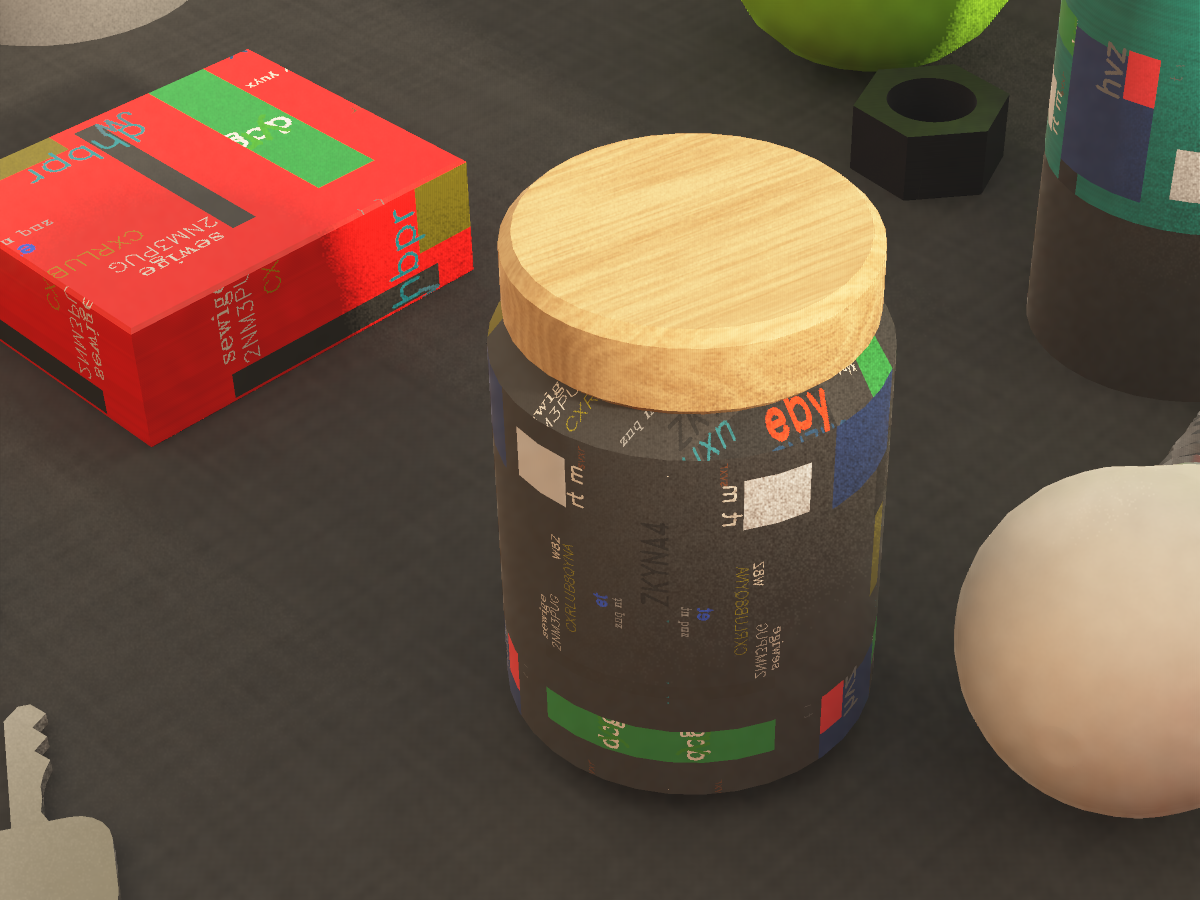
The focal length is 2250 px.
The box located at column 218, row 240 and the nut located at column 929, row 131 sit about 16 cm from each other.
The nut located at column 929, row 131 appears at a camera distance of 51 cm.
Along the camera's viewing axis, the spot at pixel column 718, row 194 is 34 cm out.
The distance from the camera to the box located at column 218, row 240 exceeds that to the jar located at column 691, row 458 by 13 cm.
